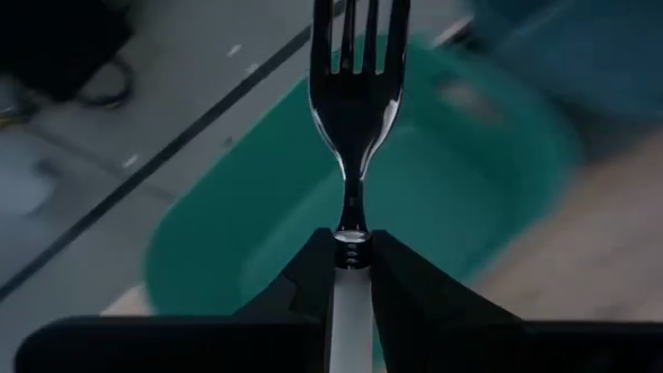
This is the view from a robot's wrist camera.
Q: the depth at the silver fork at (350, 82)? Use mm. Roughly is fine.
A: 106 millimetres.
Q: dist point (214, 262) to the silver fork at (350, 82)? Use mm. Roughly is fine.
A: 253 millimetres.
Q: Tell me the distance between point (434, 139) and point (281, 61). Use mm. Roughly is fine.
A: 1372 millimetres.
